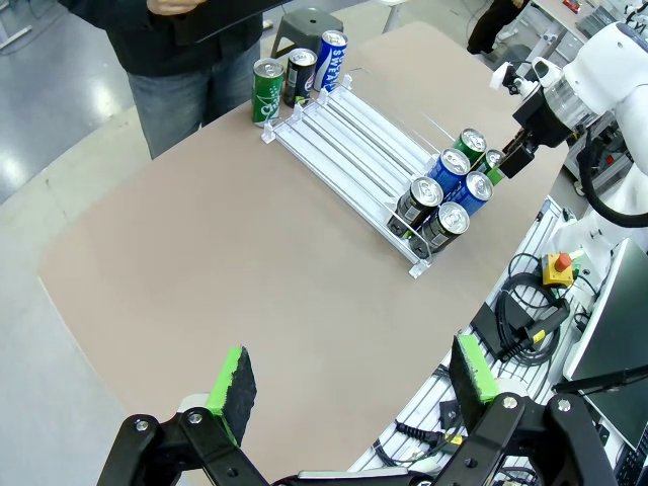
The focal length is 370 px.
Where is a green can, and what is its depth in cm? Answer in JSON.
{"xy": [268, 70], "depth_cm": 55.9}
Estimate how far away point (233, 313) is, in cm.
53.1
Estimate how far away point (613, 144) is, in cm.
187.6
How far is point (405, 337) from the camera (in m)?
0.568
